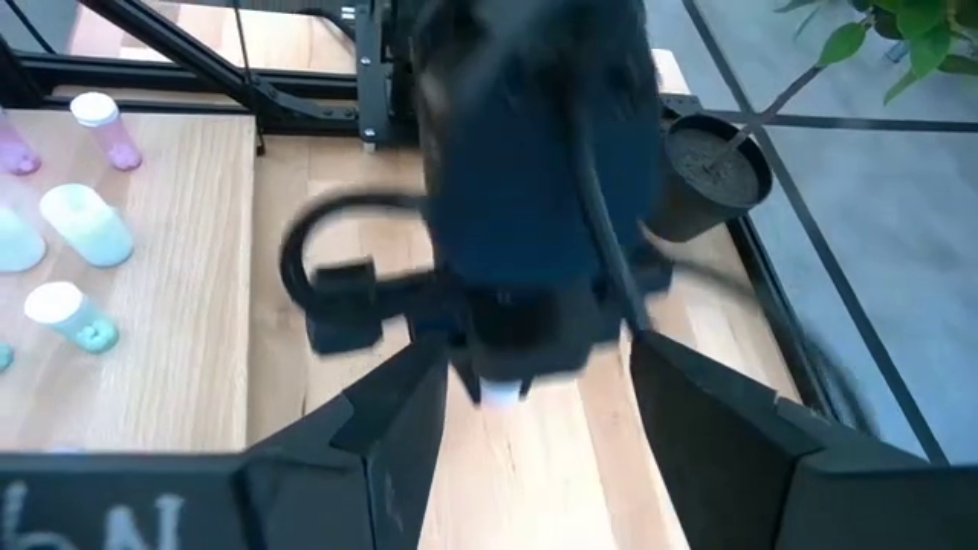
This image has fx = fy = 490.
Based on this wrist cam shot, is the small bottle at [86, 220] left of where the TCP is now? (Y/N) Y
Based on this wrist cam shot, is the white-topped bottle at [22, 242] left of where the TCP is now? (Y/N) Y
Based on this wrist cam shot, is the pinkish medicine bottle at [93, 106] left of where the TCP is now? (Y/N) Y
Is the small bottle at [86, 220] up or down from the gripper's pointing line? down
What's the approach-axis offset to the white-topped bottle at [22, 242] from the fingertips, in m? around 0.232 m
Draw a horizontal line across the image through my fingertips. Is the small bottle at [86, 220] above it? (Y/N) Y
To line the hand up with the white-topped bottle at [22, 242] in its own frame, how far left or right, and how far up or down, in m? left by 0.345 m / down by 0.045 m
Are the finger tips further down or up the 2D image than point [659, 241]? down
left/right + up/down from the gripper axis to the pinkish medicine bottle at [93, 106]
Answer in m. left by 0.309 m / up by 0.046 m
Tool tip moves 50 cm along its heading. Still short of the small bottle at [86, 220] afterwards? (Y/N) N
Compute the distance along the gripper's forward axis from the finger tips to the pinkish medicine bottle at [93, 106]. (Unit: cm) around 28.4 cm
